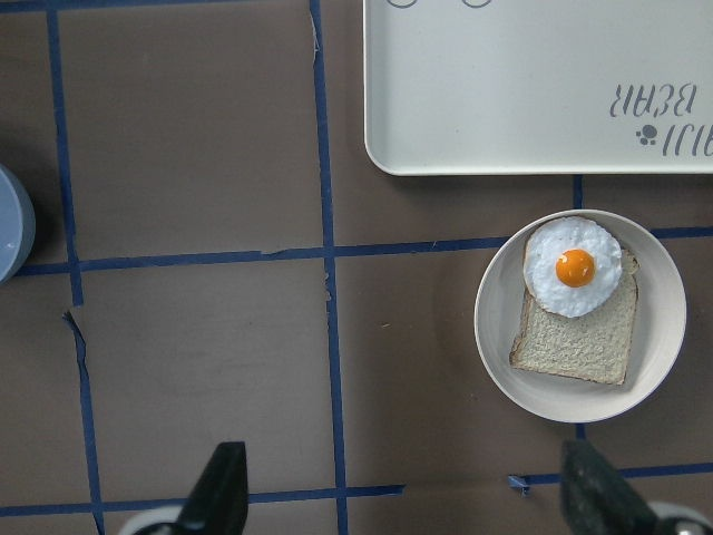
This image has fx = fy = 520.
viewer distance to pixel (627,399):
487 mm.
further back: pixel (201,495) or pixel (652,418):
Pixel (652,418).
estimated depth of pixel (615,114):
487 mm.
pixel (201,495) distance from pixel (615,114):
503 mm.
